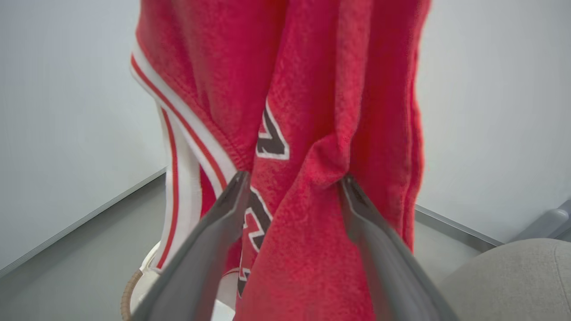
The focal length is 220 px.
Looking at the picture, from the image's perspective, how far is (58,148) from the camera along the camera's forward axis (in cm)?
40.6

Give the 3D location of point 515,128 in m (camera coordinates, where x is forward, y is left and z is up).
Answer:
(0.419, -0.464, 0.064)

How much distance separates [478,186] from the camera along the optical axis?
50.9 cm

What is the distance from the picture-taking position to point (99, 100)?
0.435 meters

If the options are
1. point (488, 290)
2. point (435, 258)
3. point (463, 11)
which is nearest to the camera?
point (488, 290)

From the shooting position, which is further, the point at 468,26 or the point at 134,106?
the point at 134,106

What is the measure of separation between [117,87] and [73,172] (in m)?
0.202

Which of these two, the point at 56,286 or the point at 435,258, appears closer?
the point at 56,286

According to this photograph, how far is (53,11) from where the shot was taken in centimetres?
32.1

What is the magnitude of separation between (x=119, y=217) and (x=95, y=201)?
0.369 ft

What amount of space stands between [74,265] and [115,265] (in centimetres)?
9.3

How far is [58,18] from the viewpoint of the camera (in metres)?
0.331

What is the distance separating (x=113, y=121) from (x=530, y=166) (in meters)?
0.902

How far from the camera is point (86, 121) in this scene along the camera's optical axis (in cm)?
43.0

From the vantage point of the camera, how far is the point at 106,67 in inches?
16.64

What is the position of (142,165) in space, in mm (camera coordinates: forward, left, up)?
(579, 382, -14)

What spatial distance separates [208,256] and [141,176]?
25.17 inches

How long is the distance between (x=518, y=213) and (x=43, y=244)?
107.4 centimetres

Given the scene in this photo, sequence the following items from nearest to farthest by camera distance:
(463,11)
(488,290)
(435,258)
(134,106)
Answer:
(488,290), (463,11), (134,106), (435,258)

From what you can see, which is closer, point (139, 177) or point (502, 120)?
point (502, 120)

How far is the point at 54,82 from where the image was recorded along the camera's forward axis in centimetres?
36.2

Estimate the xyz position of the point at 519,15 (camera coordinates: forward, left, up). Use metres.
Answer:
(0.338, -0.392, 0.244)

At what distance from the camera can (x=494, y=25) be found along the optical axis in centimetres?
36.0
